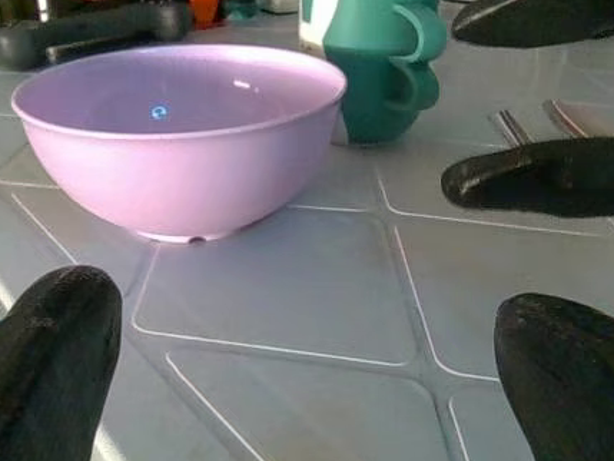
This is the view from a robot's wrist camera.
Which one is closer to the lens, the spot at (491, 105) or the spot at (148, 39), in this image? spot at (491, 105)
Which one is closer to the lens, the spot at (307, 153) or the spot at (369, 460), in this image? spot at (369, 460)
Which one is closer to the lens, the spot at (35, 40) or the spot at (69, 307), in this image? spot at (69, 307)
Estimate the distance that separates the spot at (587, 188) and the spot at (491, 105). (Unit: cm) 26.5
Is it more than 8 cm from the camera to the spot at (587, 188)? Yes.
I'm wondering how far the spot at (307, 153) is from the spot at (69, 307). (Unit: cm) 15.5
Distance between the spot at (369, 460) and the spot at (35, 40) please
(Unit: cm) 48.1
